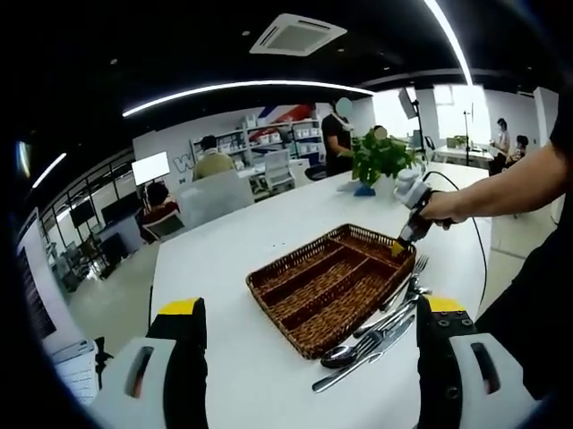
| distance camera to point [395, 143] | 684 mm |
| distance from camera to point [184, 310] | 84 mm |
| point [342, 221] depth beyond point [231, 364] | 477 mm |
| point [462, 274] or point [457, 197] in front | Point [457, 197] |
